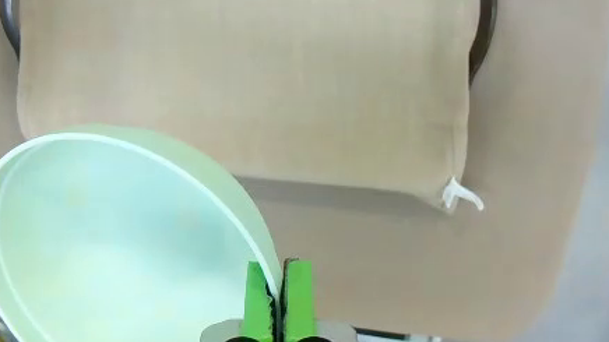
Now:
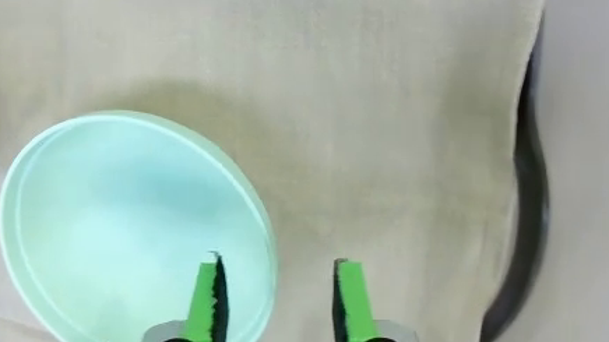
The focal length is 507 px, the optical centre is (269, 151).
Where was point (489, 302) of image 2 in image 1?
[470, 44]
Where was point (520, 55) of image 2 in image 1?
out of view
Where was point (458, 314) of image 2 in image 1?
[454, 61]
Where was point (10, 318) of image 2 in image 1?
[152, 92]
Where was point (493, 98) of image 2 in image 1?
out of view
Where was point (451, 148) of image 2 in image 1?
out of view
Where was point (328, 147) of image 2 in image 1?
out of view
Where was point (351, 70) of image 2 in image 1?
out of view
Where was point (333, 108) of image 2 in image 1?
out of view
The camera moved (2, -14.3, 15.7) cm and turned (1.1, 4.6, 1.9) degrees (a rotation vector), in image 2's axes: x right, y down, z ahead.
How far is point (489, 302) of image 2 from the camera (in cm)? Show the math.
Match in image 1: (470, 44)
Lens distortion: too large to triangulate
Depth ≈ 20.3 cm
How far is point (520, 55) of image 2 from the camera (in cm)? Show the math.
Match in image 1: out of view, so can't triangulate
Depth ≈ 17.2 cm
